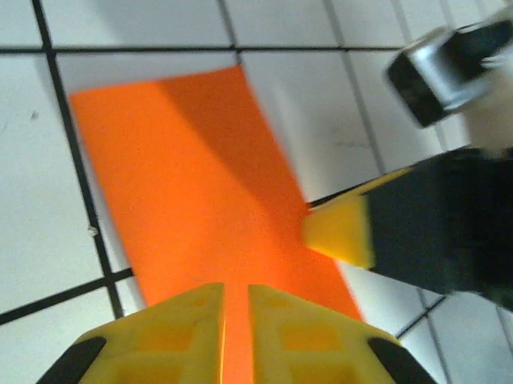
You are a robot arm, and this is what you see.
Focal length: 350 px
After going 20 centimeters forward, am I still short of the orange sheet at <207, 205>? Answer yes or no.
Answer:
no
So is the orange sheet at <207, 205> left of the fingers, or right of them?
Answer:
left
